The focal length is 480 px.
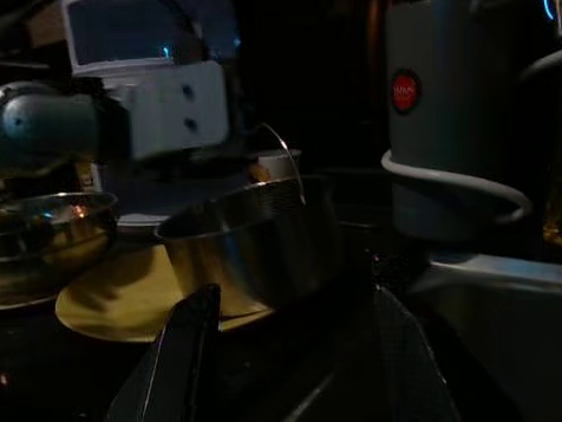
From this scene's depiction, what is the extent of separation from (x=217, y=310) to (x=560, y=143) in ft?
1.501

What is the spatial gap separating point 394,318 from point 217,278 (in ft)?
0.829

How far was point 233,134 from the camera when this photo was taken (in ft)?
0.909

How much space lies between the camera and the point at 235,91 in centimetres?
28.0

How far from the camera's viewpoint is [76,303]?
0.408m

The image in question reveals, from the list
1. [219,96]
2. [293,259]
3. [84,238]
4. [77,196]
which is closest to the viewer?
[219,96]

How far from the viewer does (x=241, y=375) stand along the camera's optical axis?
12.23 inches

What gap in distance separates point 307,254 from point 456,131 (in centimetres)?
22.5

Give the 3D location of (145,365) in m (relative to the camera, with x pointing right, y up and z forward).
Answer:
(-0.022, -0.025, 0.076)

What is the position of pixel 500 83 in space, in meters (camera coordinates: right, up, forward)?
(0.208, 0.121, 0.468)

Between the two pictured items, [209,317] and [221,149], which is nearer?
[209,317]

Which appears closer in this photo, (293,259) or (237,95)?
(237,95)

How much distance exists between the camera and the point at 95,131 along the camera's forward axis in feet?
0.999

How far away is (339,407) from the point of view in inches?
13.48

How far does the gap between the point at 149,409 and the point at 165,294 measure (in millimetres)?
385

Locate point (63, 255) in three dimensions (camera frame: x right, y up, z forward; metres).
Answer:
(-0.204, -0.042, 0.435)

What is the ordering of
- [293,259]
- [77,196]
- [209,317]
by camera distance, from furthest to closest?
[77,196] → [293,259] → [209,317]

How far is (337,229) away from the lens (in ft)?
1.249

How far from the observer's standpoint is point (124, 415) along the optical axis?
6.8cm

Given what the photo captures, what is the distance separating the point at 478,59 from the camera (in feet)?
1.497

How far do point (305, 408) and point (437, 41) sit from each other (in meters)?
0.349

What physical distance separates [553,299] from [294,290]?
0.260m
